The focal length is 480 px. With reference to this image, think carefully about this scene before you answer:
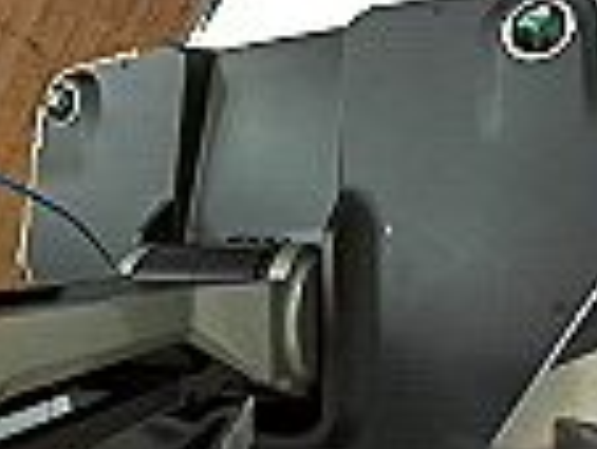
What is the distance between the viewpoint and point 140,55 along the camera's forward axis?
22.84 inches

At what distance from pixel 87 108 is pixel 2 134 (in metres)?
0.583

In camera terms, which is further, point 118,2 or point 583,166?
point 118,2

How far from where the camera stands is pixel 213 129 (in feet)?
1.812

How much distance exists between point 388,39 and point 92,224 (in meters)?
0.384

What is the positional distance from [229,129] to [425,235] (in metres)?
0.262

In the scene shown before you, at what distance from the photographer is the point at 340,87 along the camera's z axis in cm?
49.7

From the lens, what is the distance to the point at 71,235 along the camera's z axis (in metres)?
0.564

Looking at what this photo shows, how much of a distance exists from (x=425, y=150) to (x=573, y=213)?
129 mm

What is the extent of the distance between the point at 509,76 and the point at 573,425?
34.4cm

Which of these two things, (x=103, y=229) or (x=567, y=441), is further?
(x=103, y=229)

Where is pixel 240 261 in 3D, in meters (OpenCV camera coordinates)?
(-0.044, 0.028, 0.369)

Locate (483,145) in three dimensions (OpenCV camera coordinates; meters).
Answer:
(0.157, -0.067, 0.396)

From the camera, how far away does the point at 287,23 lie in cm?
76.3

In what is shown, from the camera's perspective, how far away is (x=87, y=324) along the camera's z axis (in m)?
0.228

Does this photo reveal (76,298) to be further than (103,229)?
No

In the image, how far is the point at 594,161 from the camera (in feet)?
1.187

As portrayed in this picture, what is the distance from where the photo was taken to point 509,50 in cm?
39.3

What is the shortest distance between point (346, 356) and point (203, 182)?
0.259m

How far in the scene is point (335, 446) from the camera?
401mm

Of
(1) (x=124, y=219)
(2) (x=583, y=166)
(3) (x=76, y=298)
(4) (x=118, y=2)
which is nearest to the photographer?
(3) (x=76, y=298)

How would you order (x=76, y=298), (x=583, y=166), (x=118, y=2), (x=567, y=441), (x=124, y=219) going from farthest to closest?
(x=118, y=2), (x=124, y=219), (x=583, y=166), (x=76, y=298), (x=567, y=441)

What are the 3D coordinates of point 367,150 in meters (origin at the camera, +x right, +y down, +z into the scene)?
(0.063, -0.068, 0.432)
